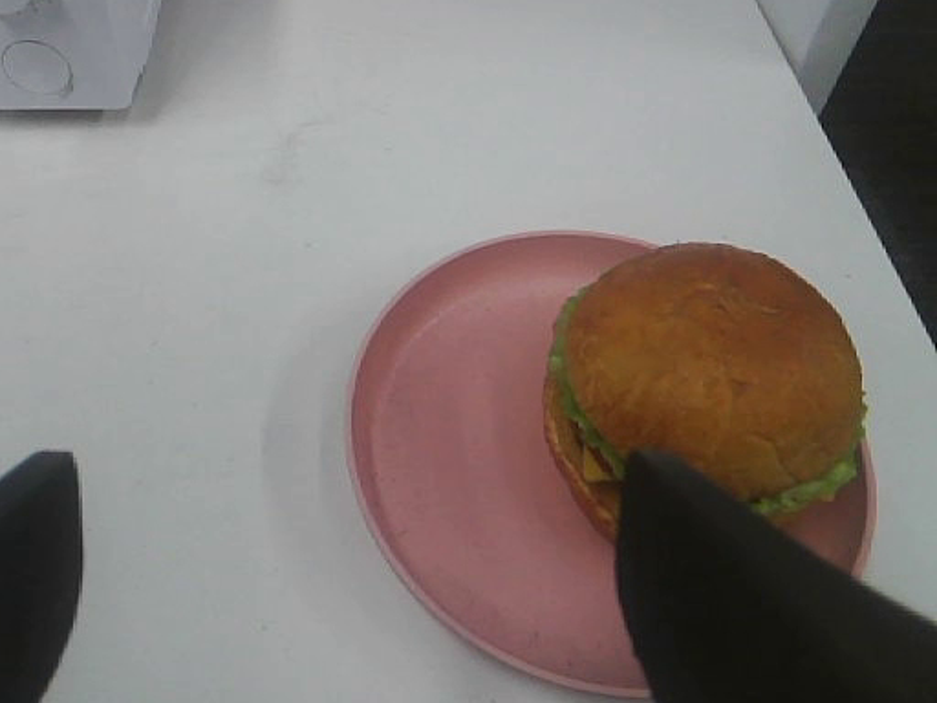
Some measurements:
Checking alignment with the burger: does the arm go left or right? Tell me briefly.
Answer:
The answer is right.
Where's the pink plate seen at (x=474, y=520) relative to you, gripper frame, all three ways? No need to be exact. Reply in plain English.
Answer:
Estimate: 53 mm to the right, 148 mm down and 202 mm forward.
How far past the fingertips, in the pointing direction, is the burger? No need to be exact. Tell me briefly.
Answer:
167 mm forward.
